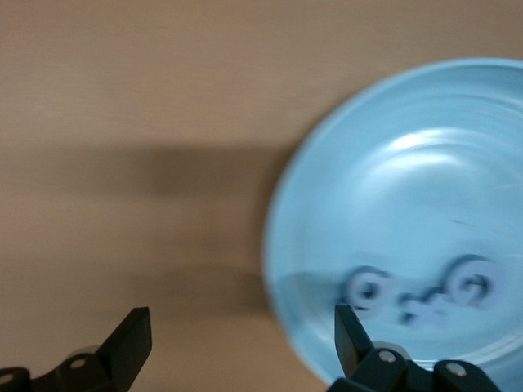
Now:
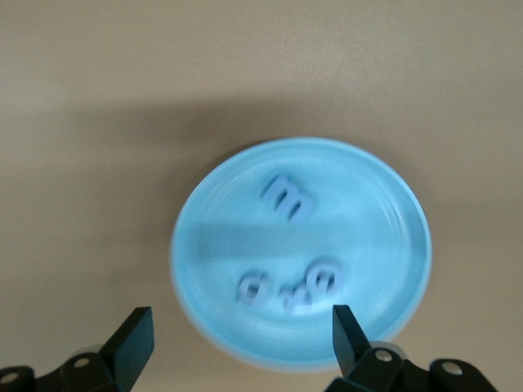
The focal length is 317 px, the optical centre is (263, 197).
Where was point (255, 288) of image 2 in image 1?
[368, 292]
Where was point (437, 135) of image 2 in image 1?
out of view
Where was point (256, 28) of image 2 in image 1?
out of view
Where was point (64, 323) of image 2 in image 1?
[81, 318]
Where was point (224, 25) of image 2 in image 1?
out of view
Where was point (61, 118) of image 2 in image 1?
[141, 16]
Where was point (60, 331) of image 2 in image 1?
[71, 329]
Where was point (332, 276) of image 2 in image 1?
[487, 282]
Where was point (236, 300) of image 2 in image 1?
hidden
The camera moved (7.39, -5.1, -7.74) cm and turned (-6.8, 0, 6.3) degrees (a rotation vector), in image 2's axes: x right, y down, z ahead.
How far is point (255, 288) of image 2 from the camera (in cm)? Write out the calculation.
Same point in image 1: (368, 292)
Lens distortion: small
With the camera's turn undone = (368, 292) rotated by (6.8, 0, -6.3) degrees = (373, 241)
Disparity in x = 373 - 255 = 118 px
Pixels from centre = 373 - 263 = 110 px
Depth = (focal length · move right - pixels from centre · move ahead) / disparity = (317 · 7.39 - 110 · (-7.74)) / 118 = (2342.63 - (-851.4)) / 118 = 3194.03 / 118 = 27.1 cm
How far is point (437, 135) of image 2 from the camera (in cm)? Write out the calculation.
Same point in image 1: out of view, so can't triangulate
Depth ≈ 23.1 cm
